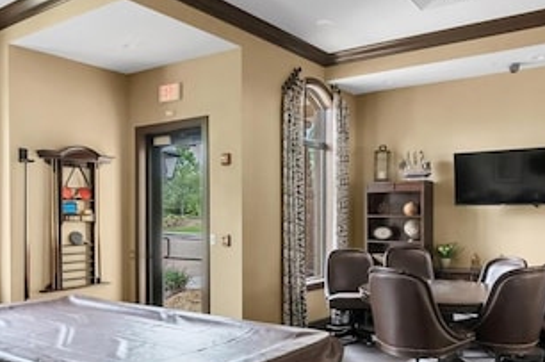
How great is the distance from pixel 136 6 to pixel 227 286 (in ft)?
8.91

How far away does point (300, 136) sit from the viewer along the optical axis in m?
6.32

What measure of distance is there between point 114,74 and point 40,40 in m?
1.22

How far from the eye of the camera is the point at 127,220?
6326mm

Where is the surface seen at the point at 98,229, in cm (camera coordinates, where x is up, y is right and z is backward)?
(-53, -189, -599)

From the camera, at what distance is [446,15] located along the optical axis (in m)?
5.55

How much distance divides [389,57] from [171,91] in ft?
8.08

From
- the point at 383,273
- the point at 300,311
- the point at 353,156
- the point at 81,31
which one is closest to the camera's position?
the point at 383,273

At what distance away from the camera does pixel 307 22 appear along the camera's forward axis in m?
5.71

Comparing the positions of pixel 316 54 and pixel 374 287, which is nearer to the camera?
pixel 374 287

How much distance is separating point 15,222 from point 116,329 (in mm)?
2801

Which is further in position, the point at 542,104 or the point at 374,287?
the point at 542,104

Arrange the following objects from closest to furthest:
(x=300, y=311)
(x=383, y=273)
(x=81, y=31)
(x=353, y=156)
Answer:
(x=383, y=273), (x=81, y=31), (x=300, y=311), (x=353, y=156)

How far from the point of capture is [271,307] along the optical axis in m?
5.79

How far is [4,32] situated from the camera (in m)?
5.32

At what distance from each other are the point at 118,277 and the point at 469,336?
3.82m

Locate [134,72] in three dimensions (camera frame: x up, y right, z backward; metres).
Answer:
(1.21, -1.57, -6.37)

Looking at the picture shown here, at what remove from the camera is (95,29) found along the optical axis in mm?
4895

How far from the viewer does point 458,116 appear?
6.85 m

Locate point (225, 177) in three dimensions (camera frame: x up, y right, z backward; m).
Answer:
(0.02, -0.48, -5.61)

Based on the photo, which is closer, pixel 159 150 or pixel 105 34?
pixel 105 34

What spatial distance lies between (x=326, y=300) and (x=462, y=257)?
1.70m

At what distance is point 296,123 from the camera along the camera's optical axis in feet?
20.5
